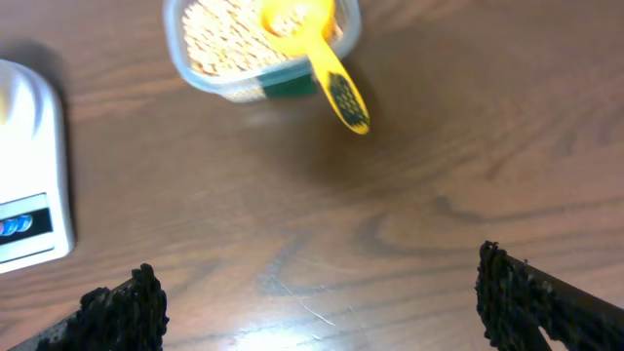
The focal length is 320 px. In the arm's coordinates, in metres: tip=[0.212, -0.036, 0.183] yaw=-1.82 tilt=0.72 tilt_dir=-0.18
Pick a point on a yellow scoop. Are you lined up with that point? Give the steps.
Yellow scoop: pixel (306, 43)
Spot straight below the gripper: (322, 275)
Error right in the image: about -0.010 m
Error up in the image: about 0.174 m
Image right, in the arm's axes = (cos(yaw), sin(yaw)) = (cos(-1.82), sin(-1.82)) = (-0.247, -0.969)
Image up, in the arm's axes = (-sin(yaw), cos(yaw)) = (0.969, -0.247)
Move = error right * image right + error up * image up = -0.010 * (-0.247, -0.969) + 0.174 * (0.969, -0.247) = (0.171, -0.033) m
New position = tip + move = (0.212, -0.036) + (0.171, -0.033) = (0.383, -0.069) m
Length of the move = sqrt(0.171^2 + (-0.033)^2) = 0.174 m
Lined up (within 0.02 m)? 0.174 >= 0.02, so no
